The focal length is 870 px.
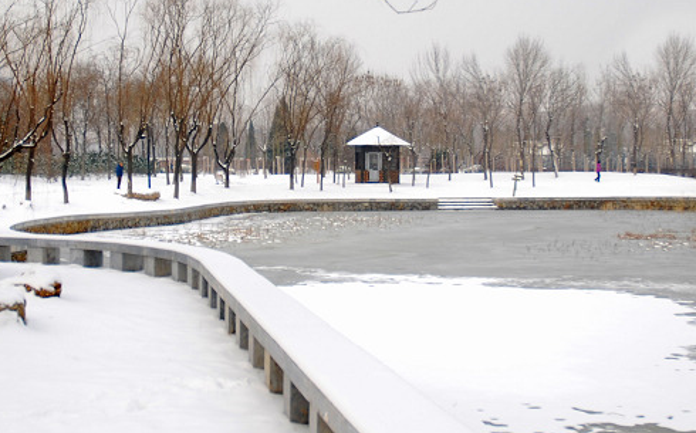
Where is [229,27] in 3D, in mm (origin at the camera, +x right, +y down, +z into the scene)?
(-5141, -8171, 37398)

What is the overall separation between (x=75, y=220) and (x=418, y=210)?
674 inches

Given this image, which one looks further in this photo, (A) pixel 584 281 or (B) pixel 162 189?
(B) pixel 162 189

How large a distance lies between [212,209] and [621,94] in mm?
58464

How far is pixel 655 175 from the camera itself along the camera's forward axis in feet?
202

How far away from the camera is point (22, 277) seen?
856 centimetres

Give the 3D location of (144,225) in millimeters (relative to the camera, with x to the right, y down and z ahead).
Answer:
(-6143, 258, 25981)

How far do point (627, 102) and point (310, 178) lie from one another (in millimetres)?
28447

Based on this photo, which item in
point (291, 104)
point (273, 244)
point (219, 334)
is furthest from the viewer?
point (291, 104)

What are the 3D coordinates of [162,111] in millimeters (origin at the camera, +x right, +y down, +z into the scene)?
(-8929, -5056, 41482)

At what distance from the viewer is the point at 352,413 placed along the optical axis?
12.0 feet

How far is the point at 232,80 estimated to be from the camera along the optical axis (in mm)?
41720

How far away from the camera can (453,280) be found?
518 inches

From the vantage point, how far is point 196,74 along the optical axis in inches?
1384

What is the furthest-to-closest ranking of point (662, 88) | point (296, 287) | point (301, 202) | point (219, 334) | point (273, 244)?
1. point (662, 88)
2. point (301, 202)
3. point (273, 244)
4. point (296, 287)
5. point (219, 334)

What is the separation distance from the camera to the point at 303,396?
16.8 ft

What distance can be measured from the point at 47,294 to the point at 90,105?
2007 inches

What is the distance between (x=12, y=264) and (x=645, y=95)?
219 ft

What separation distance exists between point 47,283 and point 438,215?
25.7 metres

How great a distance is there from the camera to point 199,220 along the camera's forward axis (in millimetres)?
28683

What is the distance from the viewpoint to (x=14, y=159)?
4781 cm

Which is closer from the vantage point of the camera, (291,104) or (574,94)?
(291,104)

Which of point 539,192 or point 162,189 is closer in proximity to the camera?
point 162,189
